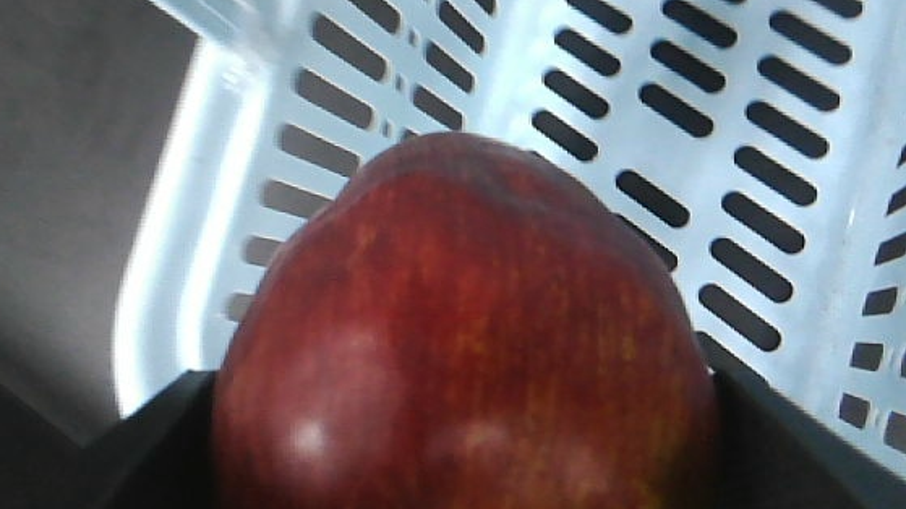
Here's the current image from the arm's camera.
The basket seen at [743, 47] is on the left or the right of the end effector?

right

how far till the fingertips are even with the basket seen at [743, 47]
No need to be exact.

22cm

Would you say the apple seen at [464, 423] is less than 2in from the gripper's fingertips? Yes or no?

yes

